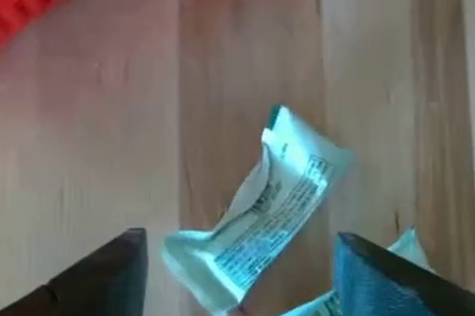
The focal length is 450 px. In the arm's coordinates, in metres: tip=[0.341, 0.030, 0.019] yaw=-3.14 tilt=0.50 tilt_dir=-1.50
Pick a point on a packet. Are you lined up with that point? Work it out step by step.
Packet: at (218, 258)
Where the gripper would land: (245, 254)
Error right in the picture ~ -0.007 m
Error up in the picture ~ -0.001 m
Picture right, in the arm's axes = (cos(yaw), sin(yaw)) = (cos(-3.14), sin(-3.14)) = (-1.000, -0.002)
Picture up, in the arm's axes = (-sin(yaw), cos(yaw)) = (0.002, -1.000)
Move = error right * picture right + error up * picture up = -0.007 * (-1.000, -0.002) + (-0.001) * (0.002, -1.000) = (0.007, 0.001) m
Goal = tip + move = (0.341, 0.030) + (0.007, 0.001) = (0.348, 0.031) m
Distance to move = sqrt(0.007**2 + 0.001**2) = 0.007 m
Lined up (within 0.02 m)? 0.007 < 0.02, so yes
